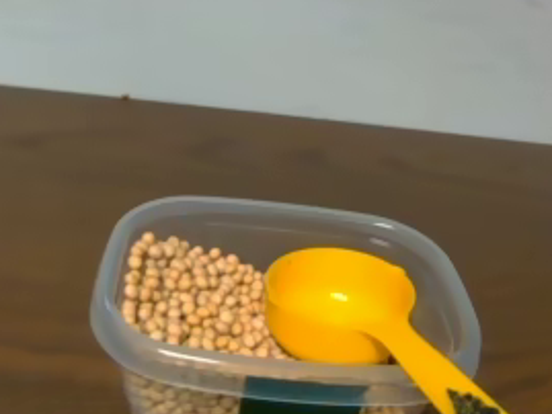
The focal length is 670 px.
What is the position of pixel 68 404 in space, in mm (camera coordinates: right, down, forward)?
(-95, 90, 298)

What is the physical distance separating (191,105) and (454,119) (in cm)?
24.8

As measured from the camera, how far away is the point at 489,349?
0.379 meters

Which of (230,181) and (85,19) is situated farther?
(85,19)

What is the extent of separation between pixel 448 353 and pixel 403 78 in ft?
1.302

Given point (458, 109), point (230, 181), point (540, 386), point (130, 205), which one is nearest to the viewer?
point (540, 386)

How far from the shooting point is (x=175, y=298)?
294mm

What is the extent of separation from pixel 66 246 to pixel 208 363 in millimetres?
195

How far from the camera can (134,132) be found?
0.545 metres

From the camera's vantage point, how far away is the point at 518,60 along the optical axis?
615 millimetres

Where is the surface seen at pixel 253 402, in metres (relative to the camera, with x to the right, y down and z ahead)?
(-0.009, 0.076, 0.256)

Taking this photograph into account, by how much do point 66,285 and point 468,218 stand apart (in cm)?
29.8

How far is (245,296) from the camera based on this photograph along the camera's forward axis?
30.7 cm

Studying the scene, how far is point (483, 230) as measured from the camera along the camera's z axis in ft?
1.623

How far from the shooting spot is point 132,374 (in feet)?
0.849

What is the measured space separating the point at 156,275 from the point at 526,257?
0.289 m

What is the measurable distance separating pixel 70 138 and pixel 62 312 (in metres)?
0.210

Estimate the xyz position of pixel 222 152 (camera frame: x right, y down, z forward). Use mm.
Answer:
(-44, -44, 539)

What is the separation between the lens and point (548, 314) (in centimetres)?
41.8

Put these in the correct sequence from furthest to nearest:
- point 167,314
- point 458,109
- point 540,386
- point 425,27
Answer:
1. point 458,109
2. point 425,27
3. point 540,386
4. point 167,314

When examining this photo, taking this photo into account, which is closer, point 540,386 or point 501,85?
point 540,386

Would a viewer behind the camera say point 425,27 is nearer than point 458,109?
Yes

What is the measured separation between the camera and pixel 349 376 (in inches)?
9.57
